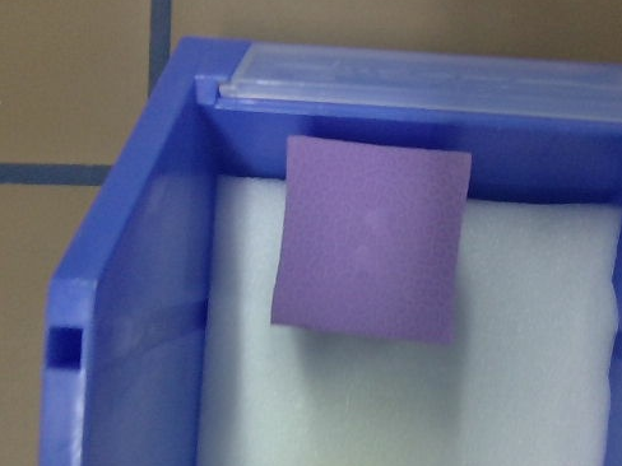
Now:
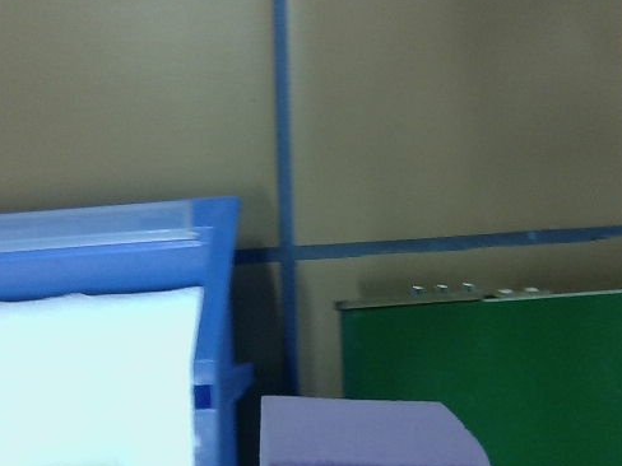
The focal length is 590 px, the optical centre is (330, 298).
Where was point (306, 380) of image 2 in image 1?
out of view
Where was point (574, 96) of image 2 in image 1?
out of view
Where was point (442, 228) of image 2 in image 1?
out of view
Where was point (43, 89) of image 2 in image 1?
out of view
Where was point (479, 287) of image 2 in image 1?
out of view
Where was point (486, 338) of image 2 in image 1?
out of view
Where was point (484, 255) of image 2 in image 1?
out of view
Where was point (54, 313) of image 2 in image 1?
hidden
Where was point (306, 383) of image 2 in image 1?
out of view
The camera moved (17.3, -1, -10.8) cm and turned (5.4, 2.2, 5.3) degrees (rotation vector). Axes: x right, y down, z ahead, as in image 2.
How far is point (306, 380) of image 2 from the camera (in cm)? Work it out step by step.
In image 1: out of view, so can't triangulate
Depth by eye ≈ 39.2 cm
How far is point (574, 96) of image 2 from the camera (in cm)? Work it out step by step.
In image 1: out of view, so can't triangulate
Depth by eye ≈ 40.1 cm
